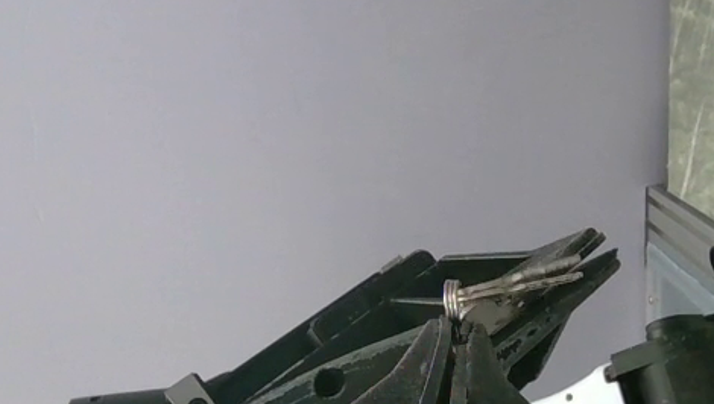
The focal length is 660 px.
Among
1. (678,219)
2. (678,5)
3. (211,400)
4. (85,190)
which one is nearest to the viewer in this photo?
(211,400)

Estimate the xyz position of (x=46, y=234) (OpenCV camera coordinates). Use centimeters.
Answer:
(-28.9, 3.3, 68.9)

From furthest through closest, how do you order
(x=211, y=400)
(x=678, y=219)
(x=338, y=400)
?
(x=678, y=219) > (x=211, y=400) > (x=338, y=400)

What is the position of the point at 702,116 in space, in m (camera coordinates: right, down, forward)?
(0.307, -0.079, 0.549)

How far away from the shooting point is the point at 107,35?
63.2 cm

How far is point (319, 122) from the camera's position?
655 millimetres

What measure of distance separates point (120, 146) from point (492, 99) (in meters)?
0.352

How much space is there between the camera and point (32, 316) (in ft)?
2.349

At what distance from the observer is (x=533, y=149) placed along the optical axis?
664 mm

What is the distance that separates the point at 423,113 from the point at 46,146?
0.344 metres

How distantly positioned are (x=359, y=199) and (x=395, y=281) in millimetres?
454

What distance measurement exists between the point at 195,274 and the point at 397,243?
205mm

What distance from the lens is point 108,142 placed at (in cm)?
66.1

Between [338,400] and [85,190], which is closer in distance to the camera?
[338,400]

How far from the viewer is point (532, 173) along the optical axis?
67.1cm

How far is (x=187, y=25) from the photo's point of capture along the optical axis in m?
0.629

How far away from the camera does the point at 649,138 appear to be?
2.164ft

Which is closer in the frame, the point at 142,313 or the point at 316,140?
the point at 316,140

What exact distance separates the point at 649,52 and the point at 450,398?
2.064ft

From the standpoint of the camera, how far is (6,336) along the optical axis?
0.722 metres

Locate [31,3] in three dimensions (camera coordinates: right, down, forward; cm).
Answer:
(-26.7, -16.4, 62.4)

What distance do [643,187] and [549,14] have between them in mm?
214

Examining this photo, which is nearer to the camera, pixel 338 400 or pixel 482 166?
pixel 338 400
